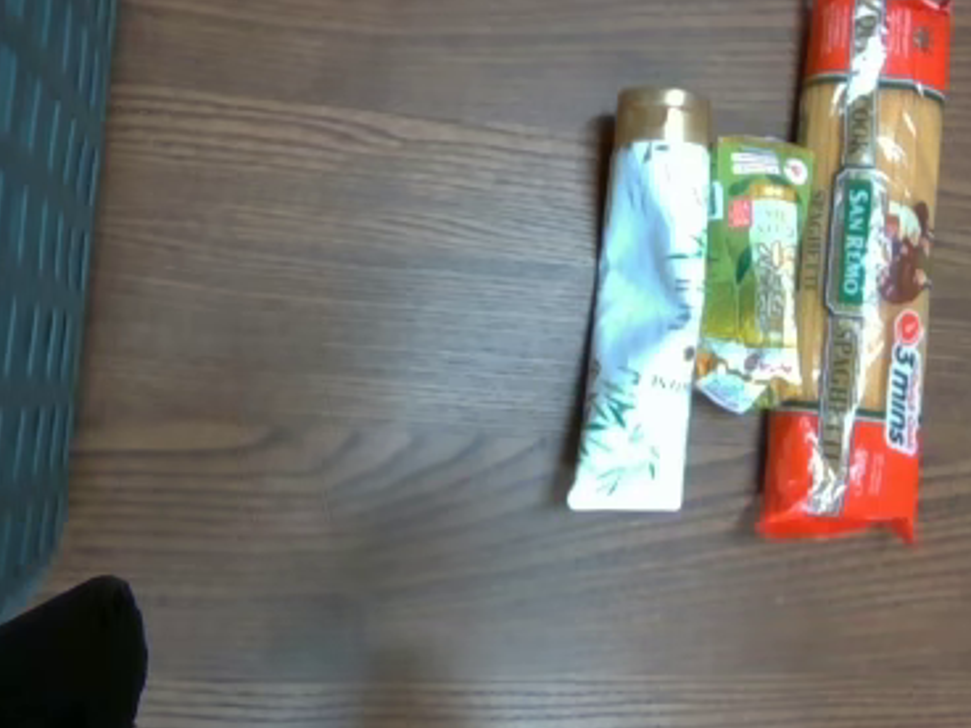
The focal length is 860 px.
how far do I still have to push forward to be even with the green packet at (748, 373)
(in inches) Round it. 12
How far across, left or right, is the green packet from the jaws? (in inches) Round it. Count right as positive. +3
